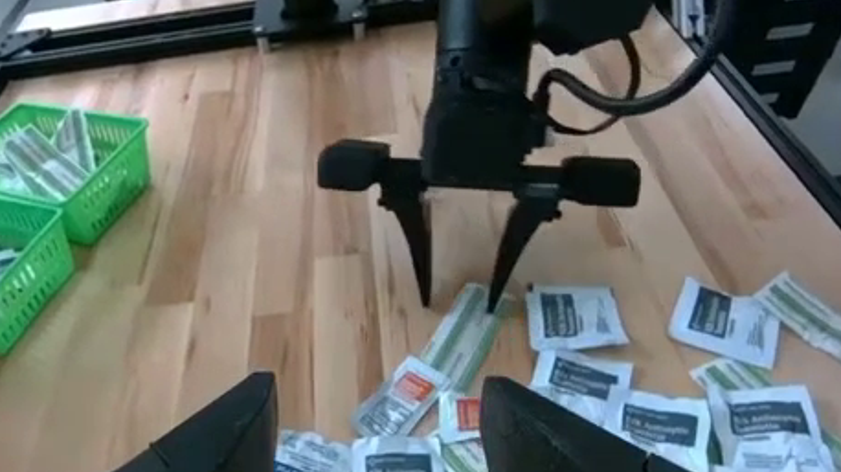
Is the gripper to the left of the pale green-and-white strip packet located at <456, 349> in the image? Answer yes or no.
yes
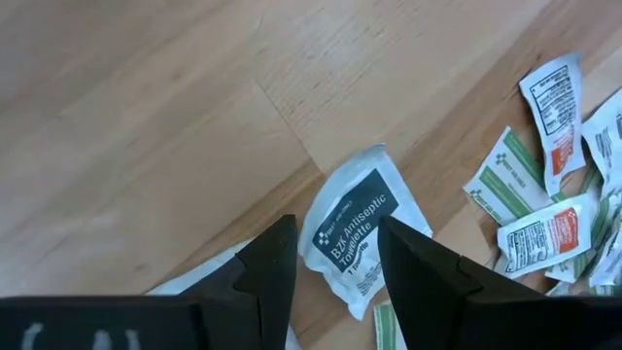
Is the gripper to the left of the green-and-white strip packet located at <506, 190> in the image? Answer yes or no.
yes
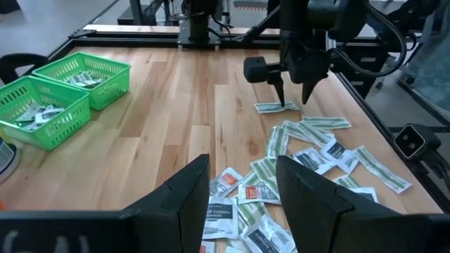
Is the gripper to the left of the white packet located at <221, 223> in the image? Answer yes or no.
no
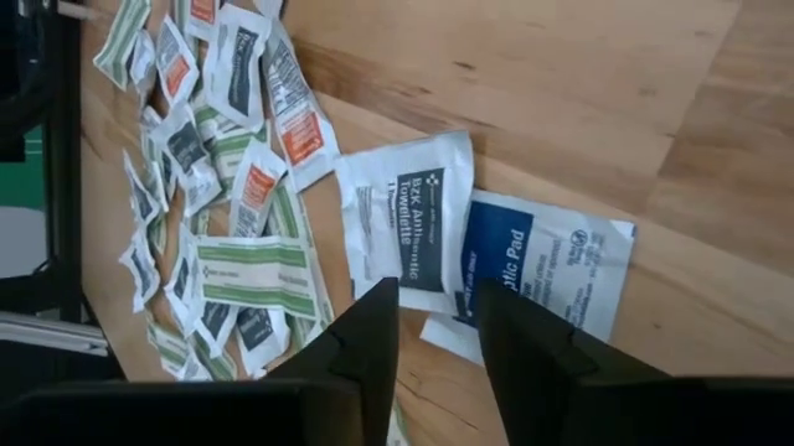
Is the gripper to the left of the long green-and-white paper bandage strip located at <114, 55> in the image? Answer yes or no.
no
